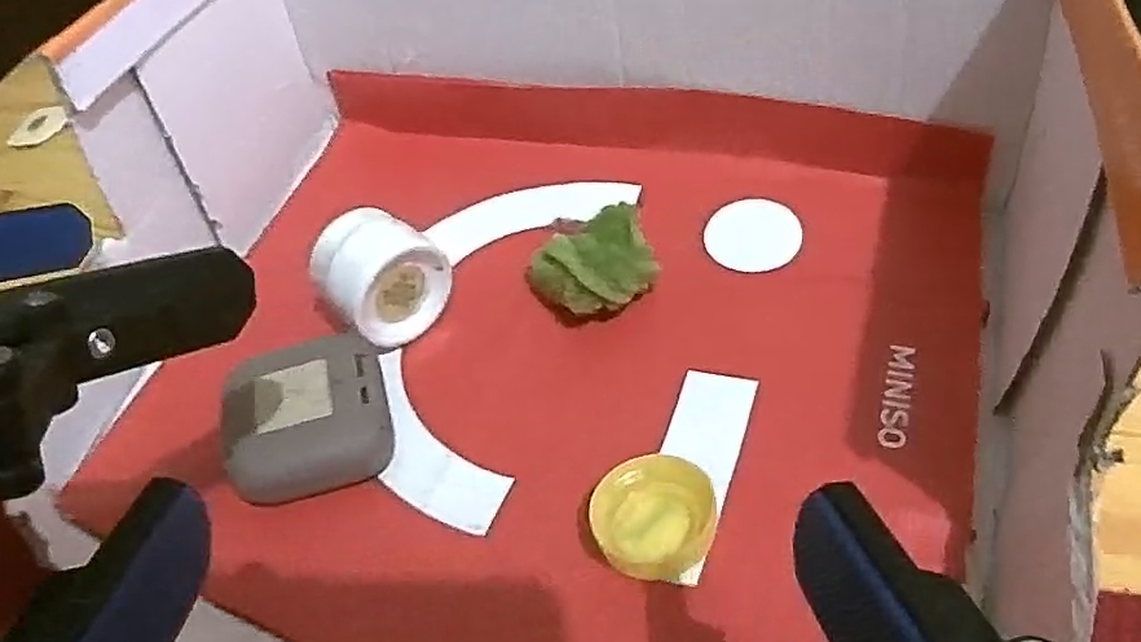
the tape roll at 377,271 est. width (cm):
4.5
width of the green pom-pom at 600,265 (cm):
3.6
